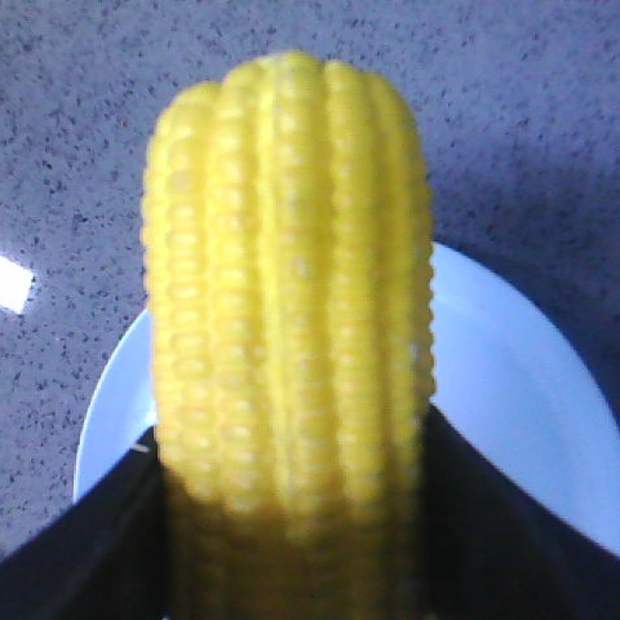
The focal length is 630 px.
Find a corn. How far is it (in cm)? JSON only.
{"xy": [286, 235], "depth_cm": 9.3}
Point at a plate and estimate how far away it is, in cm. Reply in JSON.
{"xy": [518, 393], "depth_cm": 20.3}
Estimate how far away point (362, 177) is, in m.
0.096
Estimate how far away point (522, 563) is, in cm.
7.0
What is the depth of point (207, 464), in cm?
9.5
